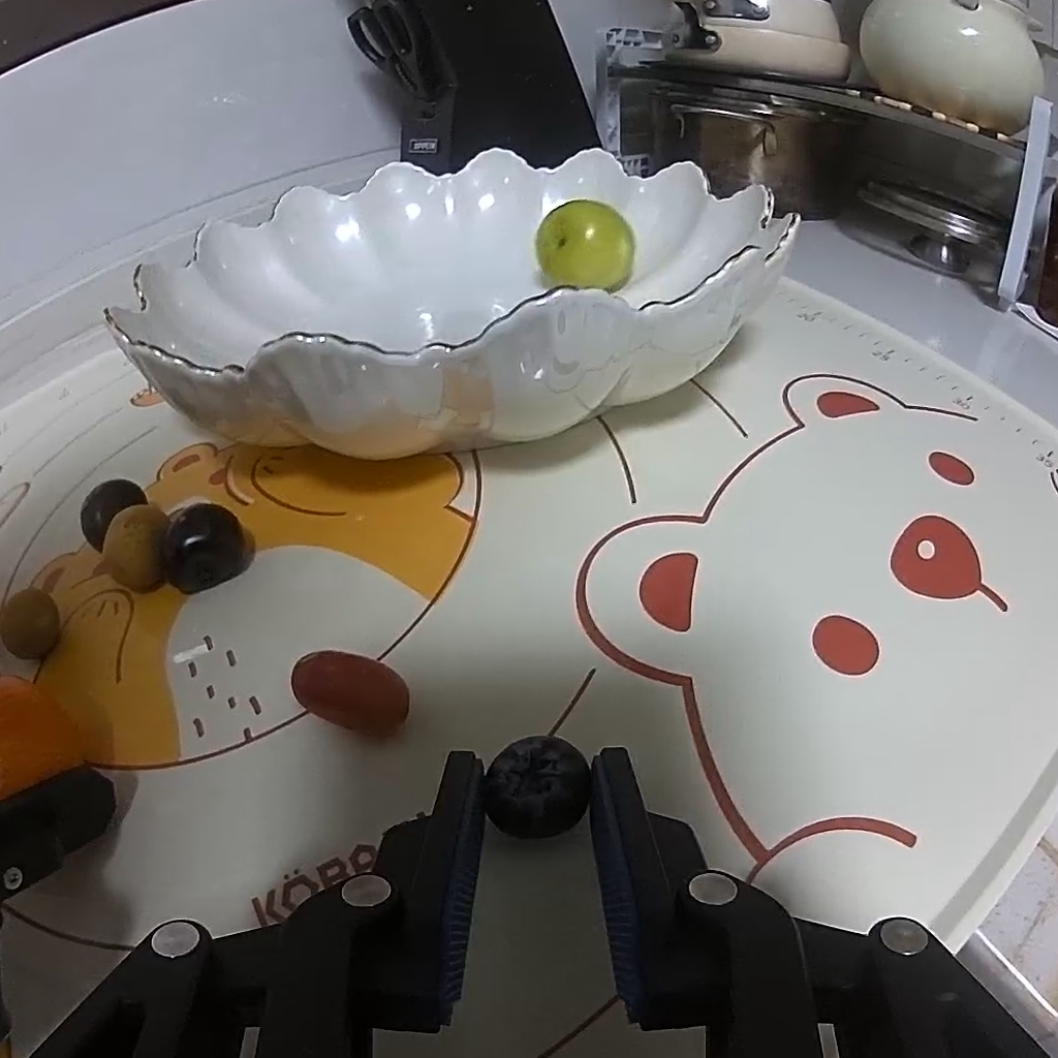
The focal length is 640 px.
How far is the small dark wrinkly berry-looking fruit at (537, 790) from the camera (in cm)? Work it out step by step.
Actual span ≈ 2.0 cm
Endpoints: (533, 736), (541, 839)
Apparent span = √((541 - 533)² + (839 - 736)²) = 103 px
Distance from the camera = focal length × actual span / apparent span = 640 × 2.0 / 103 = 12.4 cm
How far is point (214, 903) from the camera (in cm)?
11.7
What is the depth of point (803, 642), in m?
0.157
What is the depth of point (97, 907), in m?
0.113
